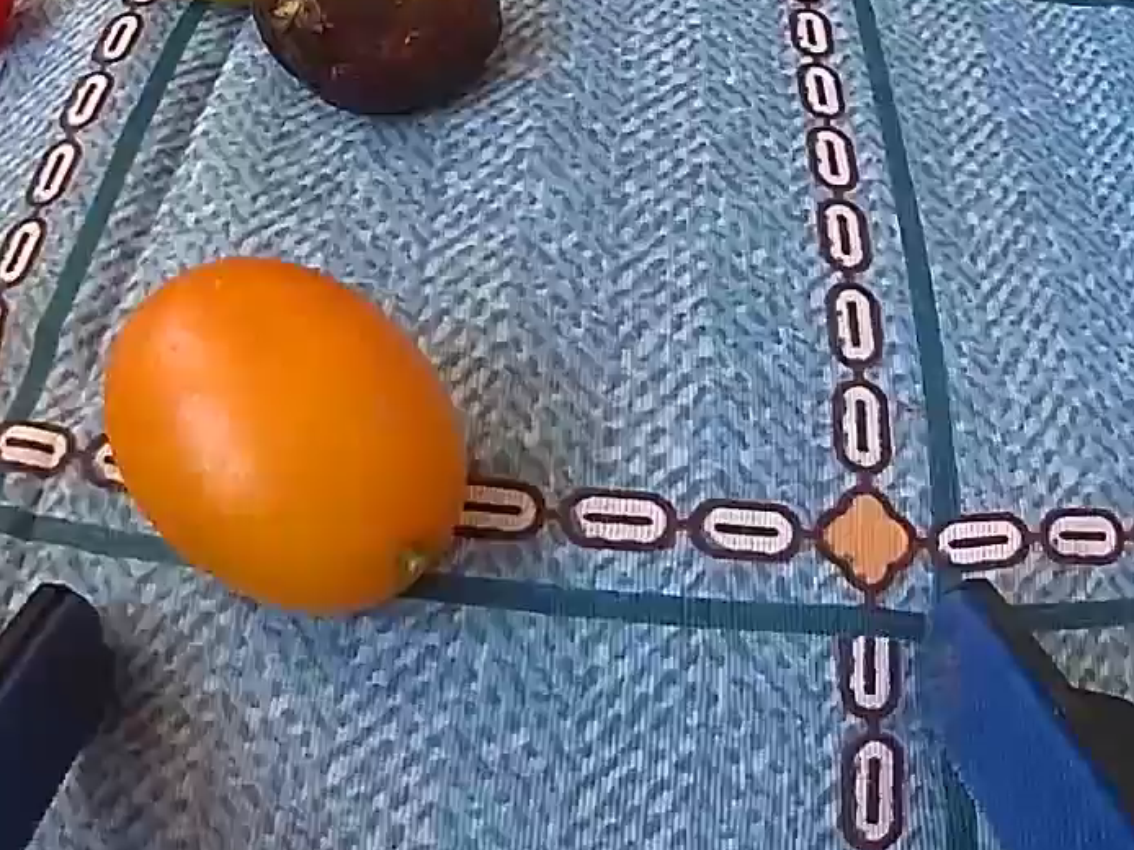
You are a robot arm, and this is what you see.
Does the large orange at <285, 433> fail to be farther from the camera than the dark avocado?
yes
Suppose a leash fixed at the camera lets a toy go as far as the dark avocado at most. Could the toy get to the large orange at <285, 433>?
yes
